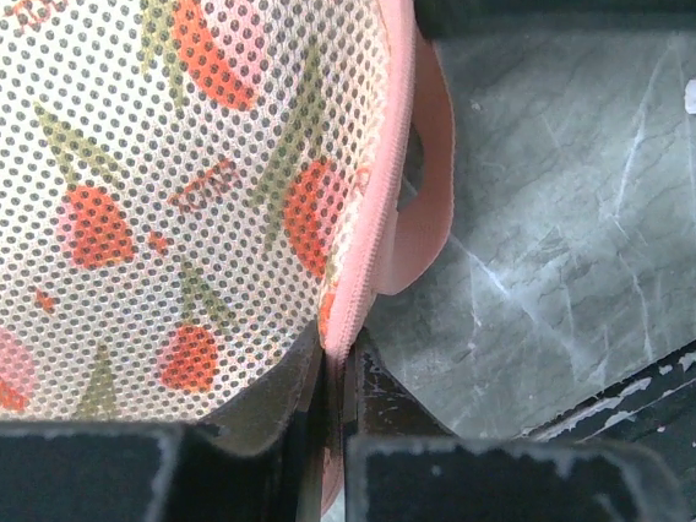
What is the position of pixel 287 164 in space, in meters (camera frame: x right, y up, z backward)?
(-0.015, 0.024, -0.133)

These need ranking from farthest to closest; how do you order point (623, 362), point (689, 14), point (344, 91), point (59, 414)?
point (623, 362) → point (59, 414) → point (344, 91) → point (689, 14)

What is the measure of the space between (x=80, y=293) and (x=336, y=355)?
0.255ft

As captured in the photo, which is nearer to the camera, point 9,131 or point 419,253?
point 9,131

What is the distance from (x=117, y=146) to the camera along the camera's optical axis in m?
0.13

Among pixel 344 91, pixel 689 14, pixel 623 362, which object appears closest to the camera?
pixel 689 14

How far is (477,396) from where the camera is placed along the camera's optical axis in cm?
18.7

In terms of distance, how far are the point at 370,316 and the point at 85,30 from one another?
4.62 inches

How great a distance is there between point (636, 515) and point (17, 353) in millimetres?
165

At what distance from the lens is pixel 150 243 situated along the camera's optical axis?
0.468ft

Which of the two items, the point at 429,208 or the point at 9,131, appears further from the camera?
the point at 429,208

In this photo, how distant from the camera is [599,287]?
0.18 m

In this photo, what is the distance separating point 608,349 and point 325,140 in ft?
0.41

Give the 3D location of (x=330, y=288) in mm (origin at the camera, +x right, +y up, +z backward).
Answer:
(-4, -7, -135)

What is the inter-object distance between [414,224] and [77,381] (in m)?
0.11

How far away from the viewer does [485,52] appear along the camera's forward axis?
0.547 ft

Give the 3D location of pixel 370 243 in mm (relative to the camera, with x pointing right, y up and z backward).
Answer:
(5, 4, -122)

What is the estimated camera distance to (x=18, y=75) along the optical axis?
129 mm

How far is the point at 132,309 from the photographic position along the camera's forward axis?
148mm

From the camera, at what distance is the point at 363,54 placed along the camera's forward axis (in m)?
0.13

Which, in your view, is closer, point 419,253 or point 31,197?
point 31,197

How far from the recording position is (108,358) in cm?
15.3

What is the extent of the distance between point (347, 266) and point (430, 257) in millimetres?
60
